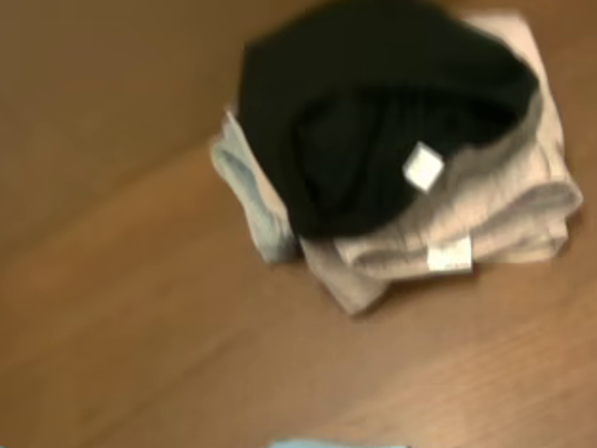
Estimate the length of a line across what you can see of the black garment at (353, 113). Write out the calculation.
Real span ≈ 21.3 cm
Opposite edges: (260, 164), (493, 38)
Span in pixels = sqrt((493 - 260)^2 + (164 - 38)^2) = 265 px
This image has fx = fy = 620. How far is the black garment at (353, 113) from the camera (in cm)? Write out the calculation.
Depth = focal length * real span / span in pixels = 620 * 21.3 / 265 = 49.8 cm
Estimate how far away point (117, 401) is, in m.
0.624
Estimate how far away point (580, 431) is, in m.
0.488
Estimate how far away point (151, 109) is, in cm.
67.0
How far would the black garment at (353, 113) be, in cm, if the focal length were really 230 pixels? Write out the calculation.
Depth = focal length * real span / span in pixels = 230 * 21.3 / 265 = 18.5 cm
